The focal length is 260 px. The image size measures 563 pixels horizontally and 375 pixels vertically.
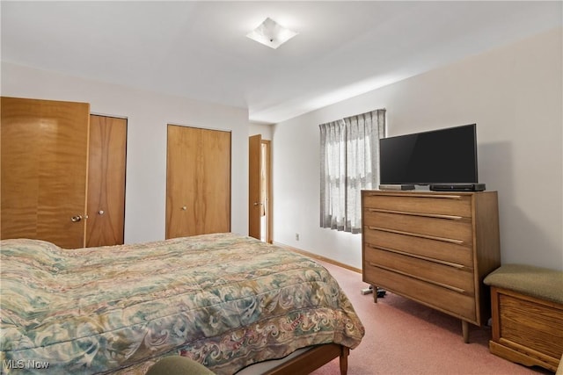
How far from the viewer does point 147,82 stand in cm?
315

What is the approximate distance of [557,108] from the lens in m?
2.07

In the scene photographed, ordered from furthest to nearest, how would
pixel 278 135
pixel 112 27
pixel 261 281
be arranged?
pixel 278 135 → pixel 112 27 → pixel 261 281

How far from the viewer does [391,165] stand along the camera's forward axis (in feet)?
9.43

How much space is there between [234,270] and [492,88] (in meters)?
2.78

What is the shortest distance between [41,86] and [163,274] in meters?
2.80

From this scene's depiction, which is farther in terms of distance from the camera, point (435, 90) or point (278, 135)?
point (278, 135)

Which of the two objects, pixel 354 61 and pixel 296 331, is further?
pixel 354 61

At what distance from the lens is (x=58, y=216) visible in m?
2.52

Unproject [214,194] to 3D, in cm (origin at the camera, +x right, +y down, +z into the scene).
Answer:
(-100, 10, 390)

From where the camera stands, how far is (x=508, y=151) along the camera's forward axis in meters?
2.33

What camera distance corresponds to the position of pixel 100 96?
3082 millimetres

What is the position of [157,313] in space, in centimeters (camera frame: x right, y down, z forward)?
(-50, 51, 106)

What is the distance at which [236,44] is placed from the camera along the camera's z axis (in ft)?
7.47

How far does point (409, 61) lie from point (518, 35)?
2.70 ft

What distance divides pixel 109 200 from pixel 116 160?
50cm

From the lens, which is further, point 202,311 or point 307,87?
point 307,87

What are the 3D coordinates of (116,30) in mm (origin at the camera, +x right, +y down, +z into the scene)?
(-1285, -1227, 2055)

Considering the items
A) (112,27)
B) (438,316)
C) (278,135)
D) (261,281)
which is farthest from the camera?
(278,135)

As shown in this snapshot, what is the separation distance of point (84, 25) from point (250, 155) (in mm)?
2861

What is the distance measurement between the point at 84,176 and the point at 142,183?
75 centimetres

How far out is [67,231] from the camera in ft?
8.33

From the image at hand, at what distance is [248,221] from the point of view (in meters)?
4.29
